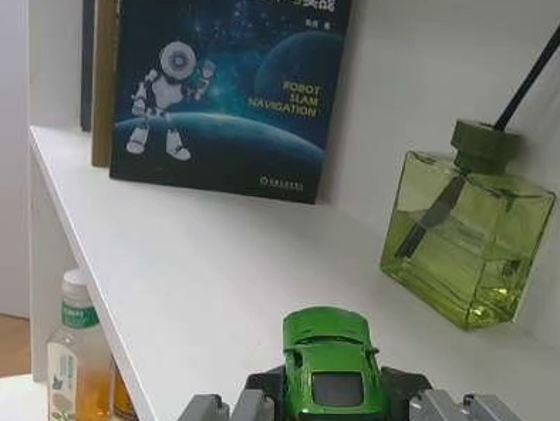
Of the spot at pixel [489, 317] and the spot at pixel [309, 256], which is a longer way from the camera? the spot at pixel [309, 256]
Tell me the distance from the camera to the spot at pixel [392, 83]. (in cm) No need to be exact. about 44 cm
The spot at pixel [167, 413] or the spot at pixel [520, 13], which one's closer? the spot at pixel [167, 413]
